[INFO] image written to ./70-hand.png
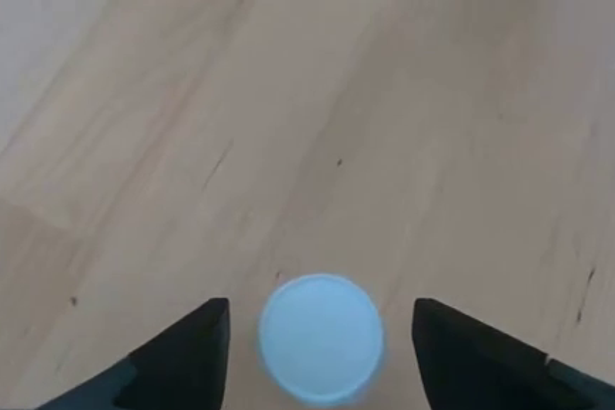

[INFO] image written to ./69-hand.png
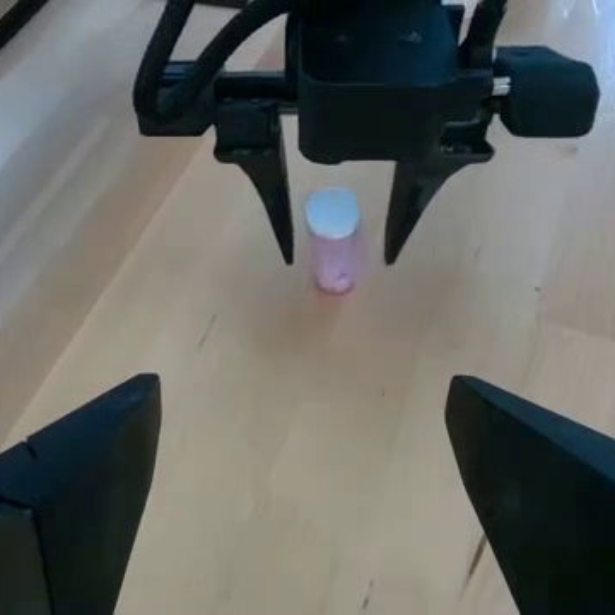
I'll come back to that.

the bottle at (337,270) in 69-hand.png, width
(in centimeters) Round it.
2
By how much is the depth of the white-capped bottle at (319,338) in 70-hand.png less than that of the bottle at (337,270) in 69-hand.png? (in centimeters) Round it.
20
